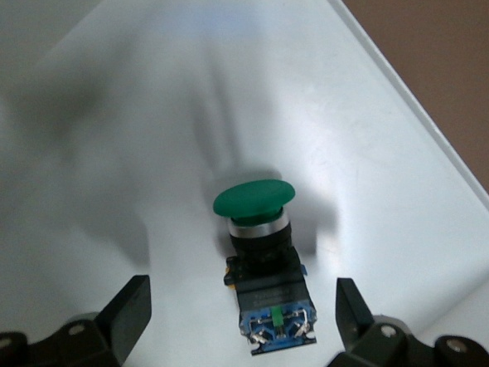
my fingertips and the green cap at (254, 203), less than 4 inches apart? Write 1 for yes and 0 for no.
1
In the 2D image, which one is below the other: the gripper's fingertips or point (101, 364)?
point (101, 364)
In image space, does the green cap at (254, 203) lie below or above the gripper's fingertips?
above
